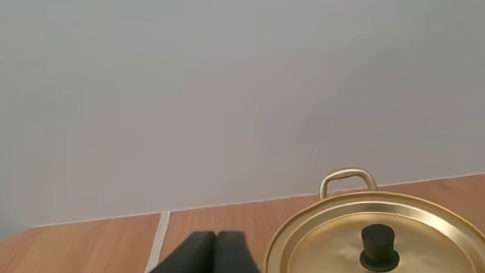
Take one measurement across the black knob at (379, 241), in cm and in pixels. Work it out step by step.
Real size ≈ 3.3 cm
Opposite edges: (379, 224), (379, 271)
Size in pixels = 271 - 224 = 47 px
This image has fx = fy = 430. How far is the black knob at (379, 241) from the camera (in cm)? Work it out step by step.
Distance from the camera = focal length × real size / size in pixels = 430 × 3.3 / 47 = 30.2 cm
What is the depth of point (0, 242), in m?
0.52
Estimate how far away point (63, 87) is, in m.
0.46
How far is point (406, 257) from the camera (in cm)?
30.8
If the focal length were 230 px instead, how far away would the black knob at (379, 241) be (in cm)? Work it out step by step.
Distance from the camera = focal length × real size / size in pixels = 230 × 3.3 / 47 = 16.1 cm
